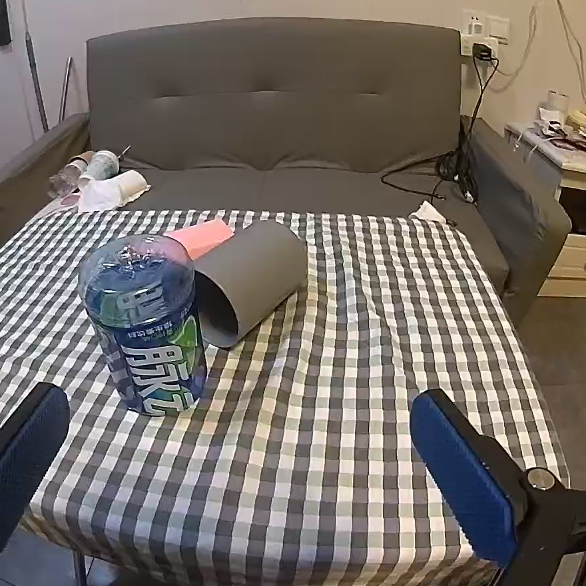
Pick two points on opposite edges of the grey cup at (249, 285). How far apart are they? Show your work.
Actual span ≈ 6.7 cm
Edge pixels: (216, 247), (273, 312)
Apparent span = √((273 − 216)² + (312 − 247)²) = 86 px
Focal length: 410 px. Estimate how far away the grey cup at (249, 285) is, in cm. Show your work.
Distance from the camera = focal length × actual span ÷ apparent span = 410 × 6.7 ÷ 86 = 31.9 cm
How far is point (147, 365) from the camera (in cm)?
23.9
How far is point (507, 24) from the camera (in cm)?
92.2
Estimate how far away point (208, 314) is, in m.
0.342
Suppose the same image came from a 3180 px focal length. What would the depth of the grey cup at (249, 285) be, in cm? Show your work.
Distance from the camera = focal length × actual span ÷ apparent span = 3180 × 6.7 ÷ 86 = 247.7 cm
